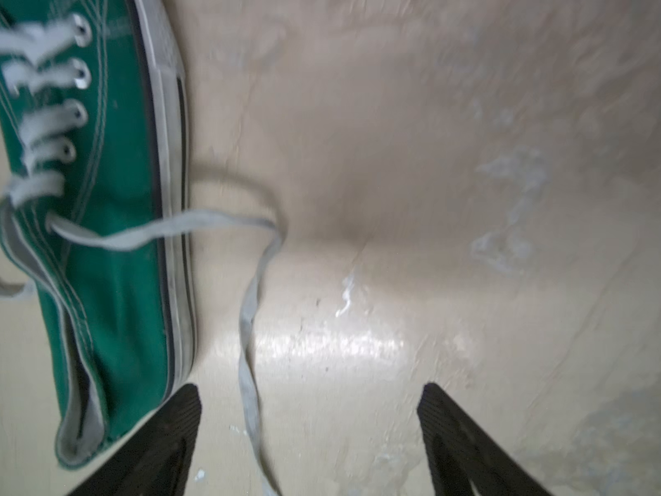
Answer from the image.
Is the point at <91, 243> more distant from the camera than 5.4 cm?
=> Yes
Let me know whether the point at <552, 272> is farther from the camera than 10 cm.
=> Yes
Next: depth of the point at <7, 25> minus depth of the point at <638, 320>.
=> Roughly -4.0 cm
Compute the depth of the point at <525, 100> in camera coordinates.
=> Roughly 13.9 cm
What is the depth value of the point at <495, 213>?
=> Roughly 14.9 cm
